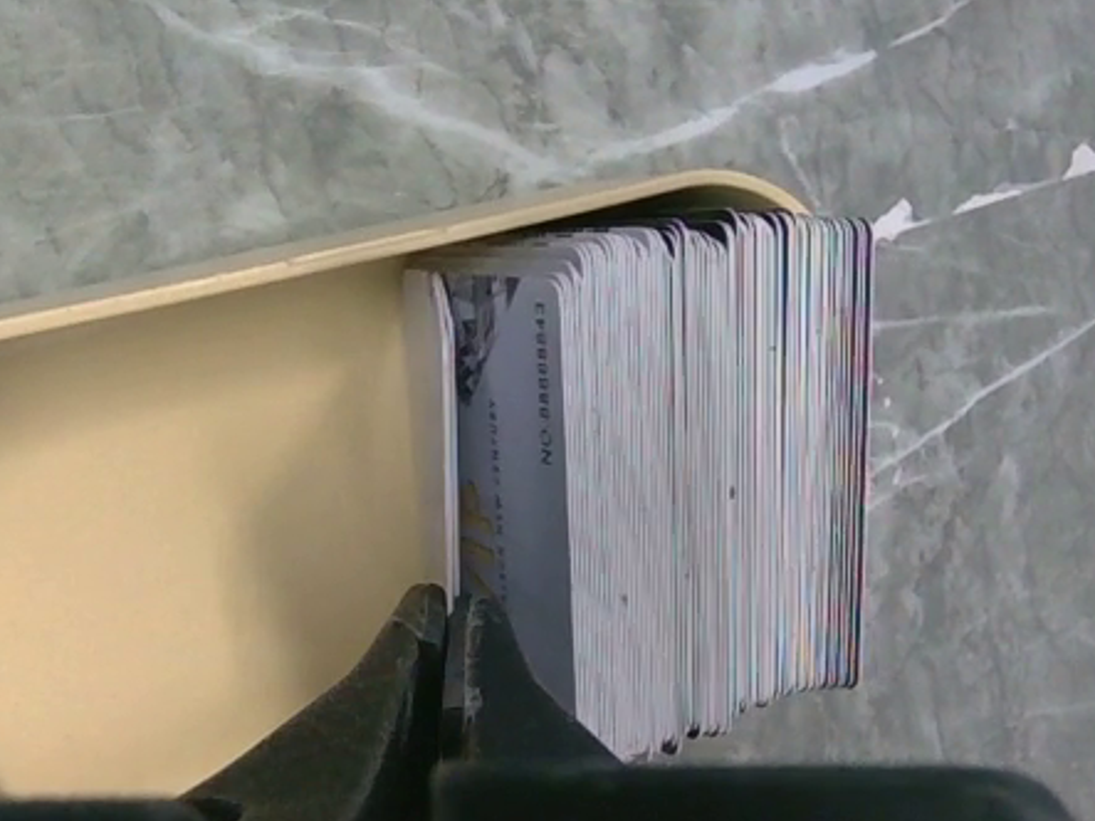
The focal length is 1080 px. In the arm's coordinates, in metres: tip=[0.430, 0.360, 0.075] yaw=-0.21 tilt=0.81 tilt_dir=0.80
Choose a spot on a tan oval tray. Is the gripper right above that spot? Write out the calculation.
Tan oval tray: at (67, 545)
Where the gripper would land: (306, 517)
Error right in the picture ≈ -0.043 m
Error up in the picture ≈ 0.001 m
Picture right, in the arm's axes = (cos(yaw), sin(yaw)) = (cos(-0.21), sin(-0.21)) = (0.978, -0.208)
Picture up, in the arm's axes = (-sin(yaw), cos(yaw)) = (0.208, 0.978)
Move = error right × picture right + error up × picture up = -0.043 × (0.978, -0.208) + 0.001 × (0.208, 0.978) = (-0.042, 0.010) m
New position = tip + move = (0.430, 0.360) + (-0.042, 0.010) = (0.388, 0.370) m
Distance to move = √((-0.042)² + 0.010²) = 0.043 m
Lined up (within 0.02 m)? 0.043 ≥ 0.02, so no
